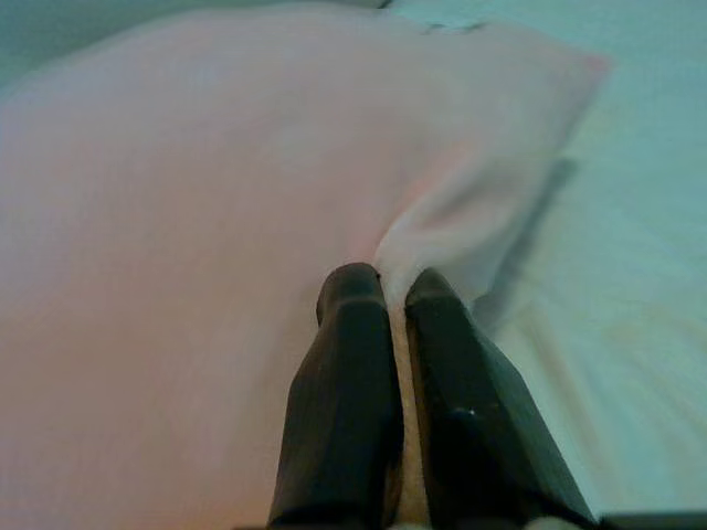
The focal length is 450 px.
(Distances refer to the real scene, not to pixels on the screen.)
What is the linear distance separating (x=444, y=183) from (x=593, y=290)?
16.6 centimetres

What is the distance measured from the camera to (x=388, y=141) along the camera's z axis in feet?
0.455

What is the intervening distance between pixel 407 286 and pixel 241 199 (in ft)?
0.176

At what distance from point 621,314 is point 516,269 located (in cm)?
5.8

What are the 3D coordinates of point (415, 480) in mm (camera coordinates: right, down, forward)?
(9, 33, 67)

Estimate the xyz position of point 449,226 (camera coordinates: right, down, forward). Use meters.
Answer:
(0.024, -0.009, 0.114)

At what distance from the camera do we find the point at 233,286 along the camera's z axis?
10.4cm

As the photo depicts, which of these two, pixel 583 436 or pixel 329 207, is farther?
pixel 583 436

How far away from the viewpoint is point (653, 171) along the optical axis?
32.4 centimetres

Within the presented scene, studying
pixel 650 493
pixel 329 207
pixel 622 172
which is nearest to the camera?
pixel 329 207

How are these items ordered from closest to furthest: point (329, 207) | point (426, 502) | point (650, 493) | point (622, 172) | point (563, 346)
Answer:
point (426, 502) → point (329, 207) → point (650, 493) → point (563, 346) → point (622, 172)

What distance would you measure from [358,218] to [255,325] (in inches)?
1.52

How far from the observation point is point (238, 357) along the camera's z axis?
3.73 inches

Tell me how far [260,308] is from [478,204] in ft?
0.222

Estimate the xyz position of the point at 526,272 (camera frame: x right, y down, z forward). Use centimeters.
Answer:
(10.1, 0.6, 26.1)

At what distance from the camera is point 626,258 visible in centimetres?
26.2

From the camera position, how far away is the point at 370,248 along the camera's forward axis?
0.109m

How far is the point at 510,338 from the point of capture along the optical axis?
23.0cm

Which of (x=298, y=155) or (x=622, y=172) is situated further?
(x=622, y=172)

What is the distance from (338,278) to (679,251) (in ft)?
0.858

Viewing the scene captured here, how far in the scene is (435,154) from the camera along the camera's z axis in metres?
0.137

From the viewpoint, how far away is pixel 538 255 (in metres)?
0.271

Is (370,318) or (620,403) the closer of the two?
(370,318)
